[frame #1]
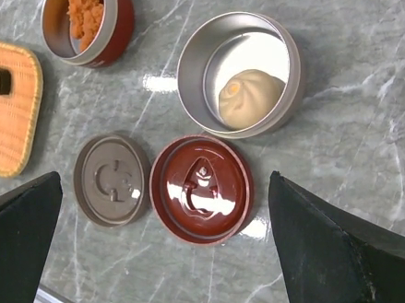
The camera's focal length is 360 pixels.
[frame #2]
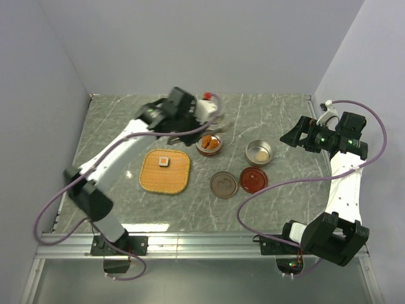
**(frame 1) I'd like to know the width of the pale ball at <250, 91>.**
Roughly 58 mm

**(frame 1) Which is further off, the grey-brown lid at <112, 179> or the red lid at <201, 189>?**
The grey-brown lid

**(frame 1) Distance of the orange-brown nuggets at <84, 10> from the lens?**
Roughly 444 mm

